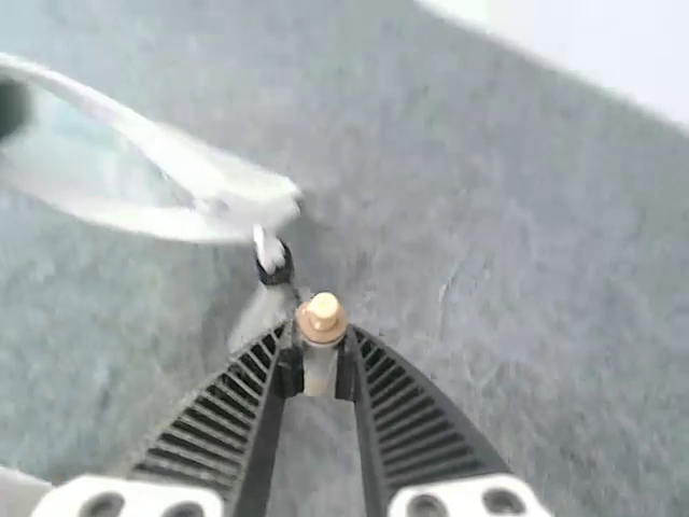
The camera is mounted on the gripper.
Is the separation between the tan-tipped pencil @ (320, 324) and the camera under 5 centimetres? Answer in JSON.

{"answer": false}

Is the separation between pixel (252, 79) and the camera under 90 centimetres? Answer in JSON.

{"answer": true}

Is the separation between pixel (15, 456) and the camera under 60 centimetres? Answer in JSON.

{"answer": true}

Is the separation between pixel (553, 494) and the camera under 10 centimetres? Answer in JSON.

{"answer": false}

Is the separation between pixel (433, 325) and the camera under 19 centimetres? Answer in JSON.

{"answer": false}

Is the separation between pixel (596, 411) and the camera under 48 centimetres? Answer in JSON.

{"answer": true}

